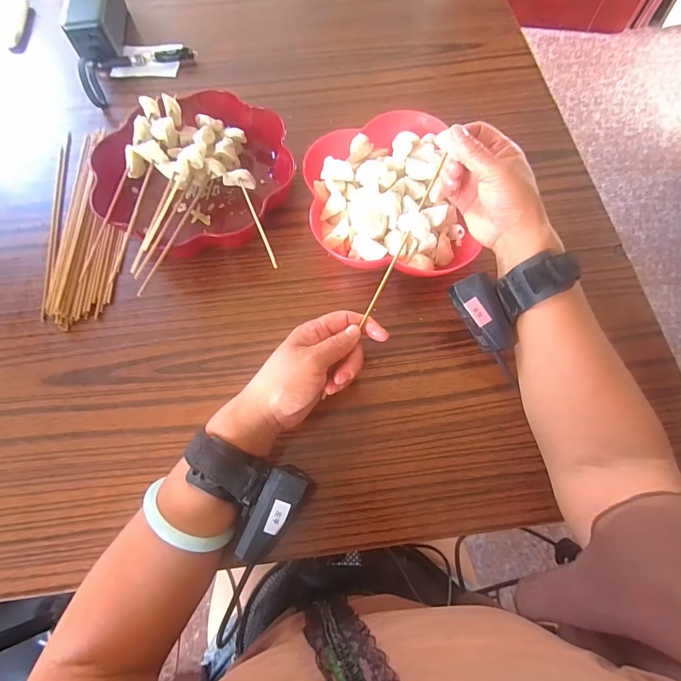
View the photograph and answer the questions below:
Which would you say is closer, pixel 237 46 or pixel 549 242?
pixel 549 242

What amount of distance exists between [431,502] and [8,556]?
0.344 m

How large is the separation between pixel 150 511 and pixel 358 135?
41.1 centimetres

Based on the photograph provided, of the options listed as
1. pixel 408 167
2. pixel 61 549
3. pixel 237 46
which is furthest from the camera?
pixel 237 46

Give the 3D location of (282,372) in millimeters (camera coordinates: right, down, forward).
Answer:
(-44, 24, 290)

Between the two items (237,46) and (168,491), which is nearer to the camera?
(168,491)

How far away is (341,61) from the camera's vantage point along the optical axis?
529mm

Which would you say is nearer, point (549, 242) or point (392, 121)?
point (549, 242)

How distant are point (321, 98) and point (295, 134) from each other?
8.5cm

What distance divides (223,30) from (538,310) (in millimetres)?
595

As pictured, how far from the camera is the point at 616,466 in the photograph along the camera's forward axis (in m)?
0.267

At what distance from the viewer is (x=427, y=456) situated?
33.6 centimetres

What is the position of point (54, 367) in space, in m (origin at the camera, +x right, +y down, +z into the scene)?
(-0.272, 0.025, 0.368)

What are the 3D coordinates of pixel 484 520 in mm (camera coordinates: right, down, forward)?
(119, 148, 318)

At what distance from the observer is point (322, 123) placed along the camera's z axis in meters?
0.482

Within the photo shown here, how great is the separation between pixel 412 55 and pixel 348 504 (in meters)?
0.576

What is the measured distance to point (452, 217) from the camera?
40.7 cm

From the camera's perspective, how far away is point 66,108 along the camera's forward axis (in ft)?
1.858

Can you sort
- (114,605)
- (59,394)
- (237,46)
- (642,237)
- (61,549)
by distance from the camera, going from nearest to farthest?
(114,605), (61,549), (59,394), (237,46), (642,237)

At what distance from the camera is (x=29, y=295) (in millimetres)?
397

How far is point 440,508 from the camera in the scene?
322 mm

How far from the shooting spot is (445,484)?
32.9 centimetres

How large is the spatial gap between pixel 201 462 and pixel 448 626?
0.602ft
